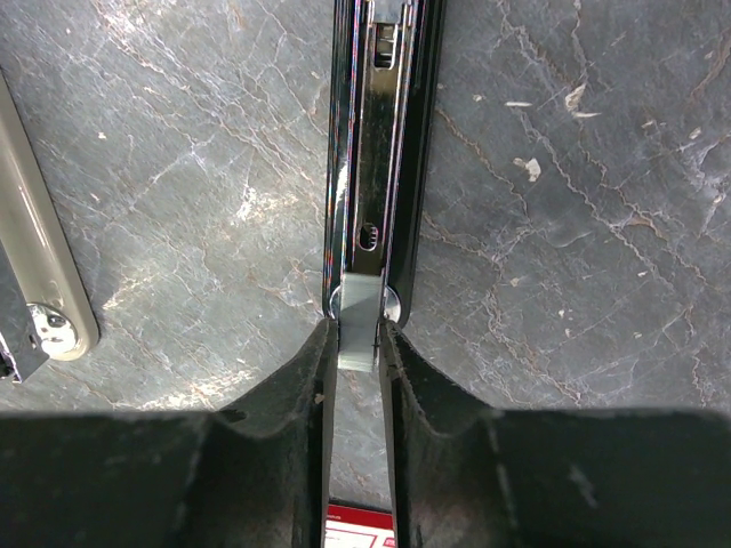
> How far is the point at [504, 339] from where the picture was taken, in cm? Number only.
19.4
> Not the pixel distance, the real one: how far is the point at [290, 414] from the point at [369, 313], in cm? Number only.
6.9
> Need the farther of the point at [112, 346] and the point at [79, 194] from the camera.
point at [112, 346]
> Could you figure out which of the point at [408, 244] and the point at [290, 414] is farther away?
point at [408, 244]
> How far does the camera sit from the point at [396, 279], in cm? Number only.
15.7
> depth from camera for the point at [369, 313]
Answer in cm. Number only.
14.2
